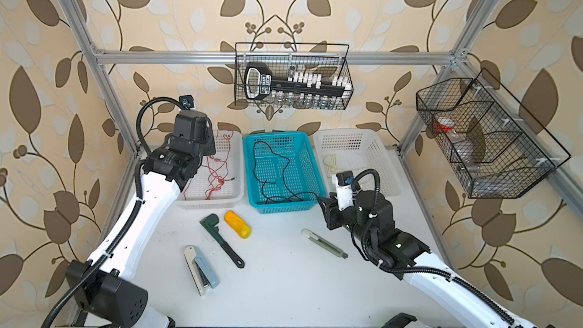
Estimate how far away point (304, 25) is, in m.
0.864
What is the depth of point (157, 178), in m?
0.501
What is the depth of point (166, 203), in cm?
50.9
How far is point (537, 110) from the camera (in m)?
0.673
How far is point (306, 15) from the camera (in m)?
0.845
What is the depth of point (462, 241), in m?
0.917
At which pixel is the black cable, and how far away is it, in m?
(306, 193), 1.064 m
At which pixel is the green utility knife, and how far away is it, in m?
(306, 232), 0.964 m
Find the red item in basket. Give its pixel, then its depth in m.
(441, 127), 0.820 m
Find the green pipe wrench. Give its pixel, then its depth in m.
(240, 263), 0.898 m
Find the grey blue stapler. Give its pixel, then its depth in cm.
(204, 273), 85.4 cm
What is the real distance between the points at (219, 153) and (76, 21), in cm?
63.3
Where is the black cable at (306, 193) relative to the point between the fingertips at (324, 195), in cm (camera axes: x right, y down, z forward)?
0.5, 1.0, 28.4
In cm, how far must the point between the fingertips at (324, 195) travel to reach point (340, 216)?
11.5
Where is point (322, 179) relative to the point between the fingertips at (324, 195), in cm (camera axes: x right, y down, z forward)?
4.9, -4.2, 21.5
